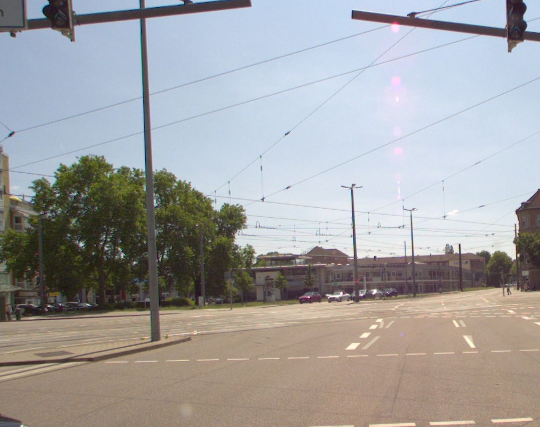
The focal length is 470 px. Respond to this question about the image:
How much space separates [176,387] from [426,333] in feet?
31.4

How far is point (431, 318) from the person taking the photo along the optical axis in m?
21.0

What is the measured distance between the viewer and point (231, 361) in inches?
424

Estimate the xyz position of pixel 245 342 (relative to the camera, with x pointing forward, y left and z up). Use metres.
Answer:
(14.76, 0.70, -3.95)

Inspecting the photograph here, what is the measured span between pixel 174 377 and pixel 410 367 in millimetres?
4444

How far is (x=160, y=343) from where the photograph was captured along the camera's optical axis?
48.1ft

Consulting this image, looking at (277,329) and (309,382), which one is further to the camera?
(277,329)

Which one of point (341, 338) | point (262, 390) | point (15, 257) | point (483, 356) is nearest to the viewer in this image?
point (262, 390)

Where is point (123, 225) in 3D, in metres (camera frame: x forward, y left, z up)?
(65.69, 17.13, -1.93)

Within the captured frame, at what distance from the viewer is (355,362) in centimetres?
957

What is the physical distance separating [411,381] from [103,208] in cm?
5888

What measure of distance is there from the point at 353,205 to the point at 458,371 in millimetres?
48950

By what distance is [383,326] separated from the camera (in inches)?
710

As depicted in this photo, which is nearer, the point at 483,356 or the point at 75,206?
the point at 483,356

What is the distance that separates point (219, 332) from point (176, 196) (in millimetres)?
56675

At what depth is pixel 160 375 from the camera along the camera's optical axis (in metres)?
9.48

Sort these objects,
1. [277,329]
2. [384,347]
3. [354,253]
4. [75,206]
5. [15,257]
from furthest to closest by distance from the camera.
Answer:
[75,206], [15,257], [354,253], [277,329], [384,347]

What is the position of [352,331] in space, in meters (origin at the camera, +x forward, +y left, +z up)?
(16.91, -3.04, -4.29)

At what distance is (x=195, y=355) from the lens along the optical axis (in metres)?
12.1

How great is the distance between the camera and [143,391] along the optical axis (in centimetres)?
779

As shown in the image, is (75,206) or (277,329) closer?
(277,329)

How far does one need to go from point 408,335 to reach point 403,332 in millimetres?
718

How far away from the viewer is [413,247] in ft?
241
